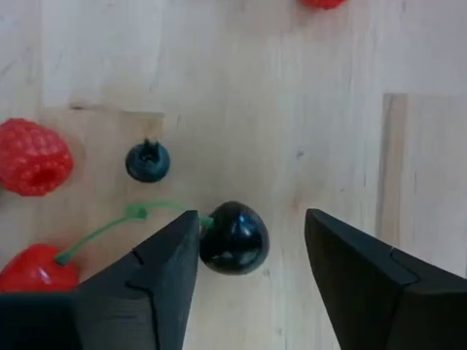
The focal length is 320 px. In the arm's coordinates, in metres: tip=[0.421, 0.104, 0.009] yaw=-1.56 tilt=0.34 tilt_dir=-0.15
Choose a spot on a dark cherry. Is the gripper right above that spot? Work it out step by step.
Dark cherry: pixel (233, 236)
Where the gripper would land: (259, 227)
Gap right in the image ≈ -0.009 m
Gap up in the image ≈ -0.003 m
Image right, in the arm's axes = (cos(yaw), sin(yaw)) = (cos(-1.56), sin(-1.56)) = (0.011, -1.000)
Image up, in the arm's axes = (-sin(yaw), cos(yaw)) = (1.000, 0.011)
Move = gap right * image right + gap up * image up = -0.009 * (0.011, -1.000) + (-0.003) * (1.000, 0.011) = (-0.003, 0.009) m
Goal = tip + move = (0.421, 0.104) + (-0.003, 0.009) = (0.418, 0.113) m
Distance to move = sqrt((-0.003)^2 + 0.009^2) = 0.009 m
Lined up (within 0.02 m)? 0.009 < 0.02, so yes
